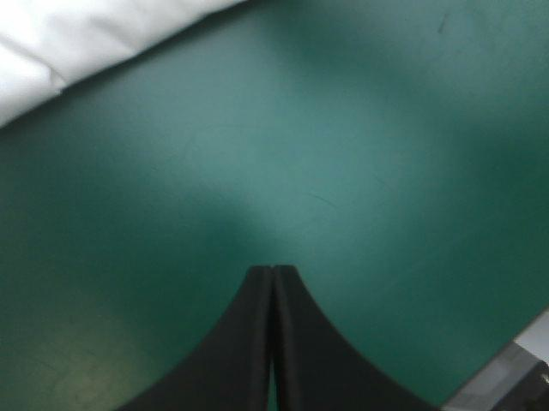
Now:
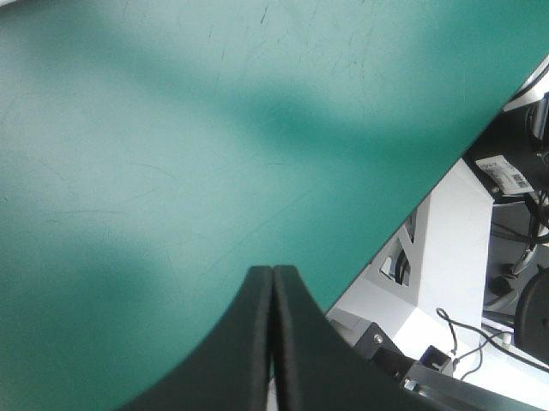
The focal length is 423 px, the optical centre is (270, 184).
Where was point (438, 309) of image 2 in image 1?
out of view
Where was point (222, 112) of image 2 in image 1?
[391, 137]
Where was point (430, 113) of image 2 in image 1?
out of view
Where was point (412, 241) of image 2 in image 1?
out of view
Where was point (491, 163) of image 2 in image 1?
out of view
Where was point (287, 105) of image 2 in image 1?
[466, 126]
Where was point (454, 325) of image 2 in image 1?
out of view
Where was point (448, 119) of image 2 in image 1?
out of view
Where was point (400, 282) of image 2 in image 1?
out of view
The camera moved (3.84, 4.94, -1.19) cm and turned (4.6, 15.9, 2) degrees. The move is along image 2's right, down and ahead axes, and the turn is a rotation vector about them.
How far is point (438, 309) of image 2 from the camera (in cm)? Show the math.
In image 1: out of view, so can't triangulate
Estimated depth: about 56.1 cm
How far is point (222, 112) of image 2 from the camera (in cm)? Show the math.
In image 1: (391, 137)
Lens distortion: small
With the camera's turn undone = (391, 137) rotated by (-4.6, -15.9, -2) degrees = (269, 170)
Parallax in y = 170 - 112 = 58 px
Pixels from centre = 170 - 184 = -14 px
Depth = (focal length * move down - pixels from centre * move ahead) / parallax = (423 * 4.94 - (-14) * (-1.19)) / 58 = (2089.62 - 16.66) / 58 = 2072.96 / 58 = 35.7 cm
